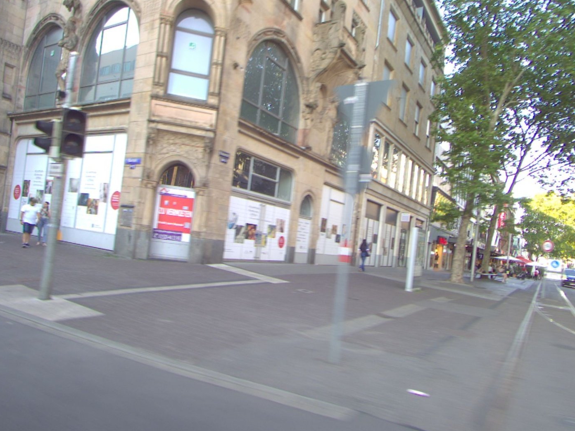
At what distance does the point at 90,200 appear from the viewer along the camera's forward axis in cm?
1519

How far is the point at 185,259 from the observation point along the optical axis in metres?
13.9

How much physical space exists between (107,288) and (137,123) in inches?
262

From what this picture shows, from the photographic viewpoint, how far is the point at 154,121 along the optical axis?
12872mm

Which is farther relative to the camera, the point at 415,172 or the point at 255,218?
the point at 415,172

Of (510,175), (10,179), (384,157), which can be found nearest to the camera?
(10,179)

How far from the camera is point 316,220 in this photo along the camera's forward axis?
20.3m

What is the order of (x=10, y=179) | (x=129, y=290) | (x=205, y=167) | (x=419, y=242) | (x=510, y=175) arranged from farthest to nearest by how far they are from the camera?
(x=510, y=175) > (x=10, y=179) > (x=419, y=242) > (x=205, y=167) > (x=129, y=290)

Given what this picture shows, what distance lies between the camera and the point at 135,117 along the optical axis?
13534 millimetres

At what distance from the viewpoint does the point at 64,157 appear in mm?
6621

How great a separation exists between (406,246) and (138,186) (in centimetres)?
2636

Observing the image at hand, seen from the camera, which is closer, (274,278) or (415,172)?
(274,278)

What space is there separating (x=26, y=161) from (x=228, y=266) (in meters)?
11.0

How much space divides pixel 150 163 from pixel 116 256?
3204 mm

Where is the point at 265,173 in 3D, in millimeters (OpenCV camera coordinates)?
(-1076, -1985, 20227)

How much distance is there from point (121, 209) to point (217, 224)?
315cm

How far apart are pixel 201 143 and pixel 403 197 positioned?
2128 cm

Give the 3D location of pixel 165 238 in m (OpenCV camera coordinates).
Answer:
(-4.15, 0.76, 13.82)

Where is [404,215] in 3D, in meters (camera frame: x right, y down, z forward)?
(8.95, 0.04, 31.43)

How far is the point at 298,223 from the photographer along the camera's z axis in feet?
61.8

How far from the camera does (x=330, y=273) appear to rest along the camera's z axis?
59.1ft

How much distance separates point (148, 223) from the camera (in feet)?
43.1

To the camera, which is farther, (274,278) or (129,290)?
(274,278)
